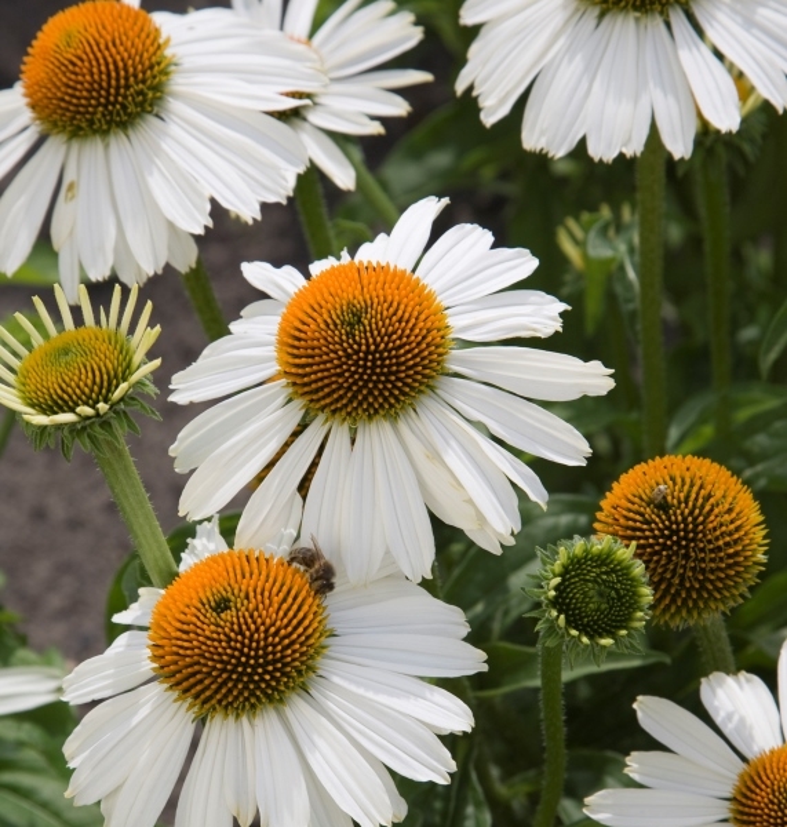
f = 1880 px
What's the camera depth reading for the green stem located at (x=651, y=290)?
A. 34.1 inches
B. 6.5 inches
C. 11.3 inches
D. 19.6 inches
D.
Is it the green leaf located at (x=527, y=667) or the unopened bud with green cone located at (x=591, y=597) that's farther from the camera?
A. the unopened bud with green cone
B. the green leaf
B.
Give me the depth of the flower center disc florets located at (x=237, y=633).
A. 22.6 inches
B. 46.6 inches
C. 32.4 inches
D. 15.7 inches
D.
